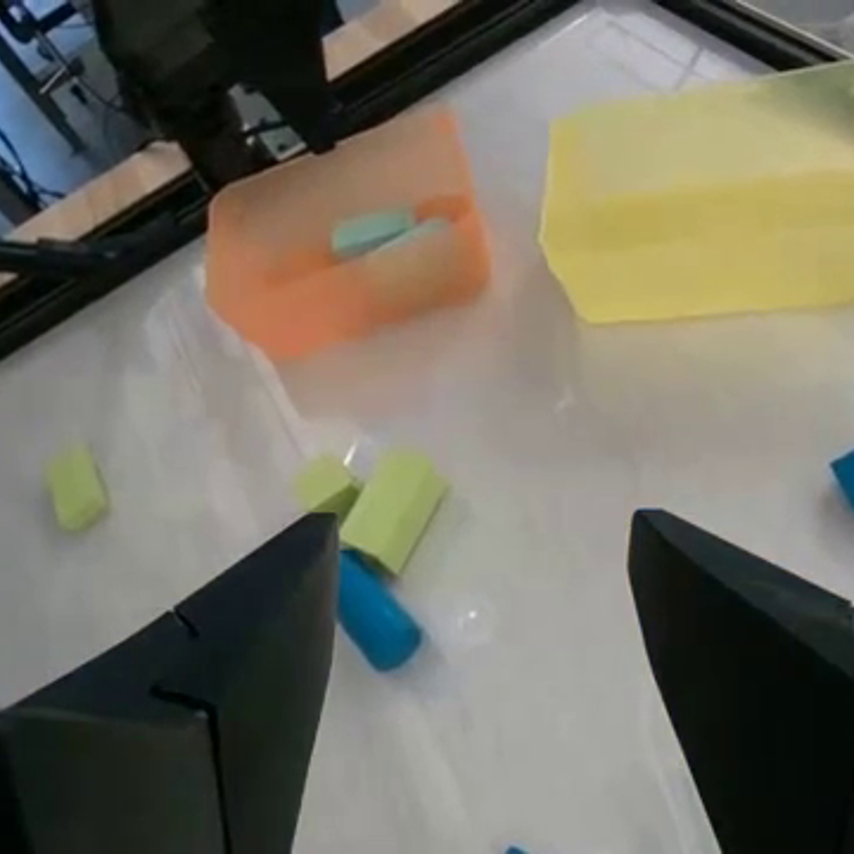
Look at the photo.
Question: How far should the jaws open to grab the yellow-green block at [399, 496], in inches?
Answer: 1.5

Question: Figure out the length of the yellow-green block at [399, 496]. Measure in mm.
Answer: 61

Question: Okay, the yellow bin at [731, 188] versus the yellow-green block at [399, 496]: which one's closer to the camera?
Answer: yellow-green block

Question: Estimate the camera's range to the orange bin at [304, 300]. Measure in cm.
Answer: 49.6

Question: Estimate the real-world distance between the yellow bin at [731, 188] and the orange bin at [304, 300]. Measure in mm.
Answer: 279

